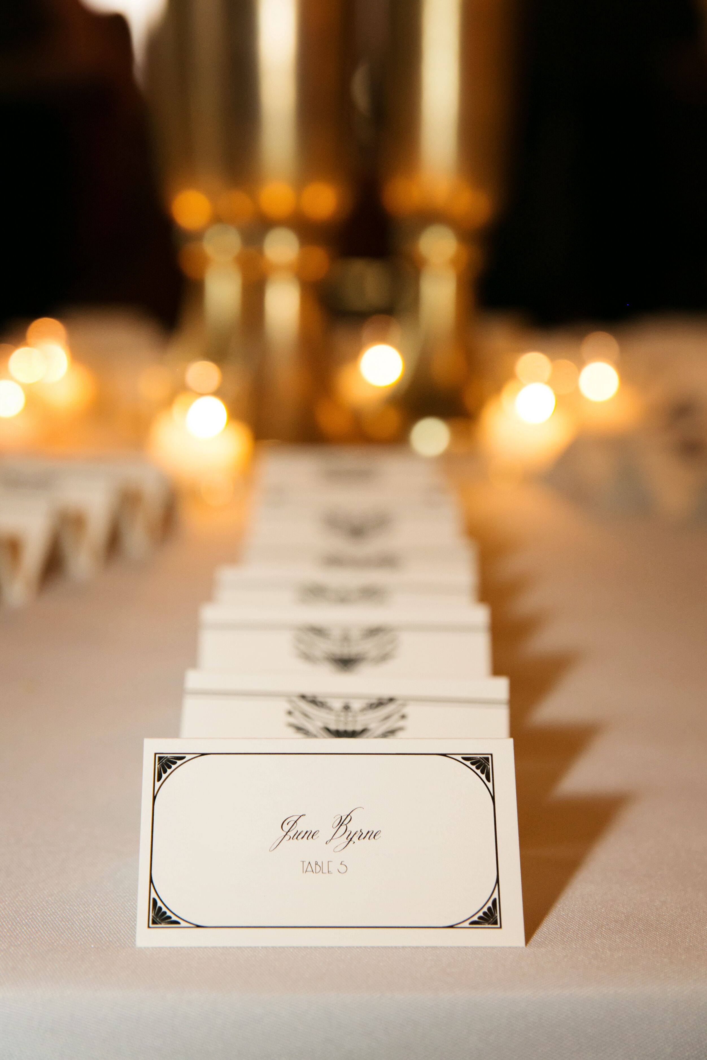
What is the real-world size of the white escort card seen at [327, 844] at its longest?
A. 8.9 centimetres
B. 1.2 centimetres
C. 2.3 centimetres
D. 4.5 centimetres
A.
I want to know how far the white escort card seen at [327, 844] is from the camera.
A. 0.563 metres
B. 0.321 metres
B.
